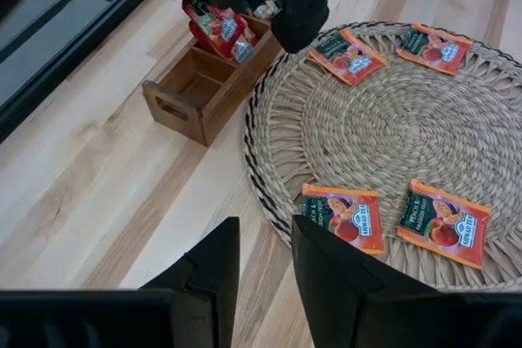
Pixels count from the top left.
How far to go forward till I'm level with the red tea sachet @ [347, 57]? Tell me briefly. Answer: Still 12.8 inches.
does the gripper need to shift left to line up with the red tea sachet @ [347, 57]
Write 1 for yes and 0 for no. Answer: 0
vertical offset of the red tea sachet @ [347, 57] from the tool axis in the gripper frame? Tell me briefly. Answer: Approximately 2.5 inches up.
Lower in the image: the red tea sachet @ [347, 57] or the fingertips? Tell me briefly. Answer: The fingertips are lower in the image.
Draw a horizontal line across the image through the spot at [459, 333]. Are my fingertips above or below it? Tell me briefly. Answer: The fingertips appear above the spot at [459, 333] in the image.
